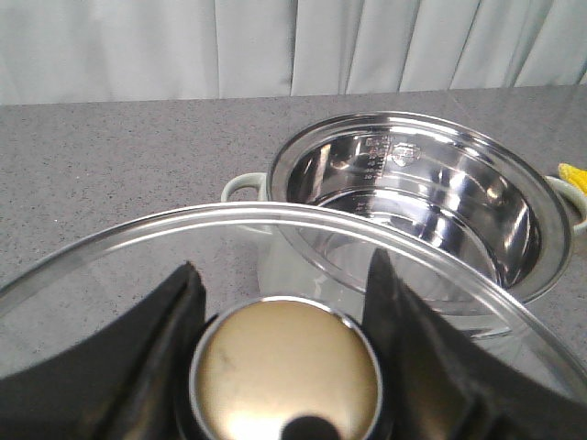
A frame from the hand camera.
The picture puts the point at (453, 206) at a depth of 437 mm.
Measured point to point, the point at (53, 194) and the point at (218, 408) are 513 mm apart.
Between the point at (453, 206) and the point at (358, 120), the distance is 124 mm.
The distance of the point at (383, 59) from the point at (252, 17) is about 227 mm.
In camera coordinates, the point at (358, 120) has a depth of 437 mm.
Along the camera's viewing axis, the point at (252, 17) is 637 mm out.
